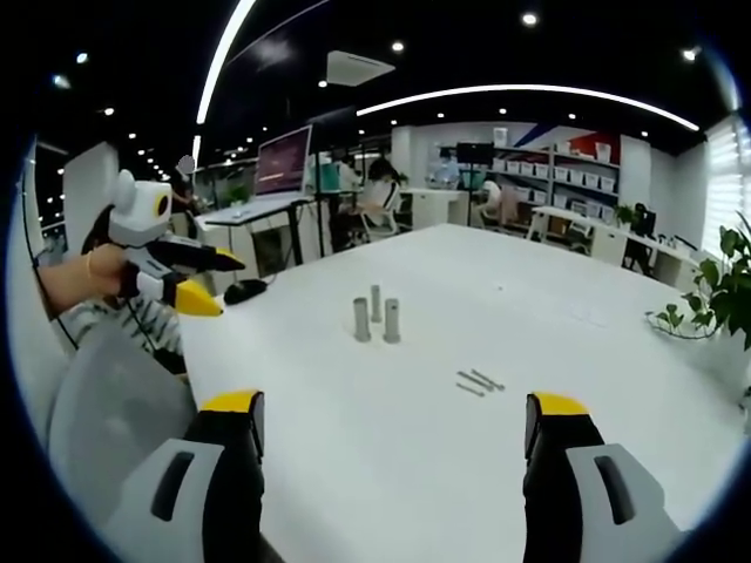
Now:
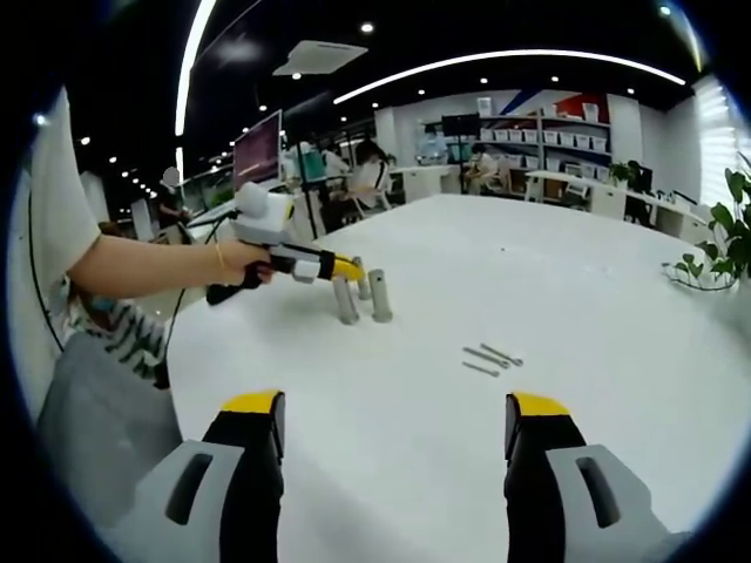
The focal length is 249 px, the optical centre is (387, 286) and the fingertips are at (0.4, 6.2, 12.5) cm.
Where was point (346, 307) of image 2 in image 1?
[362, 328]
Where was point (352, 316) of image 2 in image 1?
[365, 335]
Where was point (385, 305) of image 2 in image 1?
[395, 329]
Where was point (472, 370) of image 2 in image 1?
[464, 391]
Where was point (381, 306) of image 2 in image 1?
[392, 330]
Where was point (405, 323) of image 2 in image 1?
[411, 345]
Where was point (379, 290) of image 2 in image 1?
[392, 316]
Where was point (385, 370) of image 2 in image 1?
[391, 383]
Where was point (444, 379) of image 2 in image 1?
[440, 395]
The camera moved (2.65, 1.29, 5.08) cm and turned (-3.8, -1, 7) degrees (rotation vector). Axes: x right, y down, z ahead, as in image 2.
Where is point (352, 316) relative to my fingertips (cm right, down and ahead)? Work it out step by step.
In image 1: (365, 335)
Lens distortion: small
With the camera's turn undone = (365, 335) rotated by (3.8, 1, -7) degrees = (375, 320)
Shift in x = 375 − 352 = 23 px
Pixels from centre = 375 − 387 = -12 px
Depth = (focal length × move right − pixels from centre × move ahead) / shift = (249 × 2.65 − (-12) × 5.08) / 23 = (659.85 − (-60.96)) / 23 = 720.81 / 23 = 31.3 cm
Right of the camera = (x − centre x) × depth / focal length = (352 − 387) × 31.3 / 249 = -4.4 cm
Down from the camera = (y − centre y) × depth / focal length = (316 − 286) × 31.3 / 249 = 3.8 cm
From the fingertips = (right, down, depth) − fingertips = (-4.4, 3.8, 31.3) − (0.4, 6.2, 12.5) = (-4.8, -2.4, 18.8) cm
Between the fingers? no
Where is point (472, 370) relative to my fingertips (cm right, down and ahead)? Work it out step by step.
In image 1: (464, 391)
Lens distortion: small
With the camera's turn undone = (464, 391) rotated by (3.8, 1, -7) degrees = (478, 363)
Shift in y = 363 − 370 = -7 px, too small to triangulate
Depth ≈ 22.2 cm
Right of the camera ≈ 8.3 cm
Down from the camera ≈ 8.1 cm
From the fingertips = (right, down, depth) − fingertips = (8.3, 8.1, 22.2) − (0.4, 6.2, 12.5) = (7.9, 1.9, 9.7) cm
Between the fingers? no
